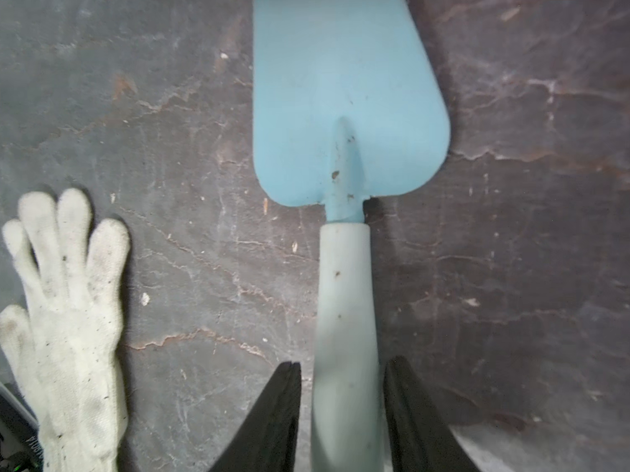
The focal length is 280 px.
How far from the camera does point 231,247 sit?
13.0 centimetres

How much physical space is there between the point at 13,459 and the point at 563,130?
1.298ft

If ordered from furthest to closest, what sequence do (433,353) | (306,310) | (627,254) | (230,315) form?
(230,315)
(306,310)
(433,353)
(627,254)

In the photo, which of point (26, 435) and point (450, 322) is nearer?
point (450, 322)

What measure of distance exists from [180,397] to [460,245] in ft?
0.544

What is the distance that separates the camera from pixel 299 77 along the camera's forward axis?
93 millimetres

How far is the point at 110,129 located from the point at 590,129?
20.4cm

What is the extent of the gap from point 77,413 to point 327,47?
0.842 ft

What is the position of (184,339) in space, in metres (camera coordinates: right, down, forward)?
(-0.068, 0.050, 0.158)

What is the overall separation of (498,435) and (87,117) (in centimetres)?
23.7

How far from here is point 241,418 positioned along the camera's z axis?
145 millimetres

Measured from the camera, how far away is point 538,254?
0.072 meters

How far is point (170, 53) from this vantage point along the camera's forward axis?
13.0 centimetres

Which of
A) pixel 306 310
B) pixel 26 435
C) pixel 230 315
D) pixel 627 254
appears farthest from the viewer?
pixel 26 435

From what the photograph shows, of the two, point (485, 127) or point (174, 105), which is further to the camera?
point (174, 105)

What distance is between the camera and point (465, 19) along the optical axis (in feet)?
0.237

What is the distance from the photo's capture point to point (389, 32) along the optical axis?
0.257 ft

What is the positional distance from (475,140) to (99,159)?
19.2cm

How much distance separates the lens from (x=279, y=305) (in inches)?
4.78

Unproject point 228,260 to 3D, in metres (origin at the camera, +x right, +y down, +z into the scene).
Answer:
(-0.038, 0.010, 0.132)

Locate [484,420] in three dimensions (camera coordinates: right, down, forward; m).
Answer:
(0.054, 0.055, 0.086)

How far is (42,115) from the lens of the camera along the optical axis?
194 millimetres

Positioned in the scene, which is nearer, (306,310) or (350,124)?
(350,124)
